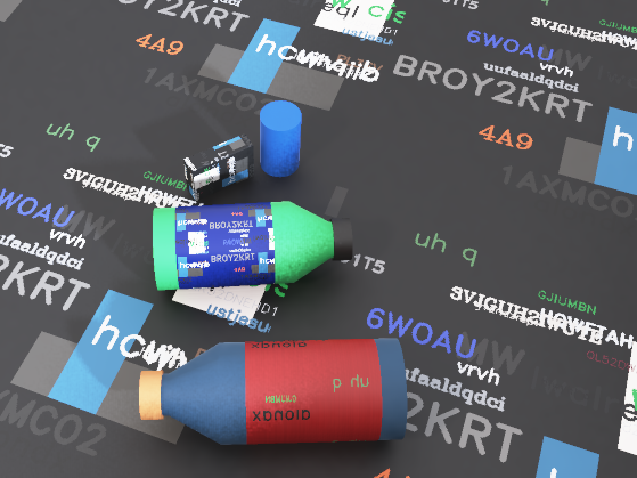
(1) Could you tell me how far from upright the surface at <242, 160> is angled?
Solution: Approx. 0 degrees.
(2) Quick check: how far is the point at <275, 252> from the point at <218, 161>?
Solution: Approx. 0.101m.
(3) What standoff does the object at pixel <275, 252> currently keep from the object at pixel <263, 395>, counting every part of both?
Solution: Approx. 0.054m.
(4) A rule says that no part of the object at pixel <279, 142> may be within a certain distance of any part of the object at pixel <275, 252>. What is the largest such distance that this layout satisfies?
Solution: Approx. 0.054m.
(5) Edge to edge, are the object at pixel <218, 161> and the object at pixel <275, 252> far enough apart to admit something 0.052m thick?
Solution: No.
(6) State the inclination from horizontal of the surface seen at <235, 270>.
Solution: Approx. 73 degrees.
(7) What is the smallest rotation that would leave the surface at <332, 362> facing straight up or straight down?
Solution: Approx. 6 degrees.
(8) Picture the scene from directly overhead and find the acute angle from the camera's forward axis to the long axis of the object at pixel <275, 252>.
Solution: Approx. 80 degrees.
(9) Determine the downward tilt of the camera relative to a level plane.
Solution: Approx. 55 degrees.
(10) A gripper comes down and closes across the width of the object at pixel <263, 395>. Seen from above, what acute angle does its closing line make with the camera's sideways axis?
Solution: Approx. 82 degrees.
